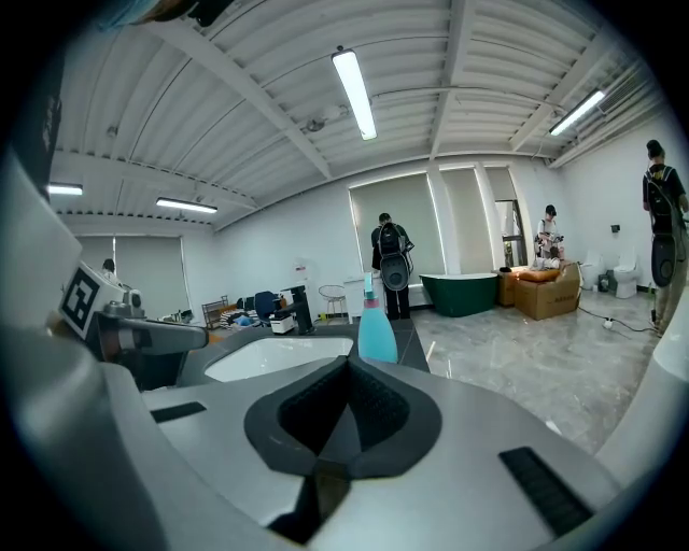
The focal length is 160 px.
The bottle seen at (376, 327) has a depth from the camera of 0.3 metres.
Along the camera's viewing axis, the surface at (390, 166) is 2.8 metres out.
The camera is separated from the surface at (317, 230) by 3.3 metres.
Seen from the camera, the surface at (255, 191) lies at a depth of 3.0 metres.
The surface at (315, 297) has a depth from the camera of 3.4 metres.
